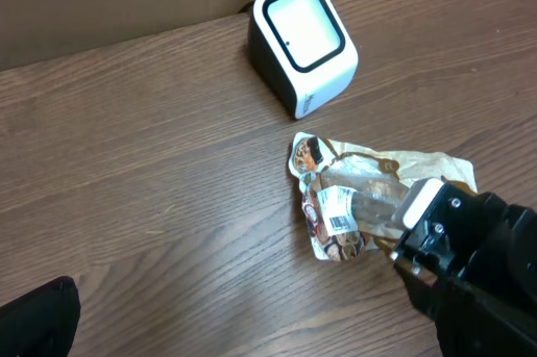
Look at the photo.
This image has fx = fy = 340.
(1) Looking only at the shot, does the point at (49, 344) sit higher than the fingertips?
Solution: no
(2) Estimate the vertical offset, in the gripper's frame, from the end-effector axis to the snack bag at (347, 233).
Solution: 12.5 centimetres down
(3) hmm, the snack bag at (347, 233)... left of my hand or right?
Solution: right
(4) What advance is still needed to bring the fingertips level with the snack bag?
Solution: about 20.5 centimetres
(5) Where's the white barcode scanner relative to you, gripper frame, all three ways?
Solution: 5.3 centimetres right, 3.2 centimetres up and 30.2 centimetres forward
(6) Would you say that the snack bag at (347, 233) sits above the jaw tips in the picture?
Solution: yes
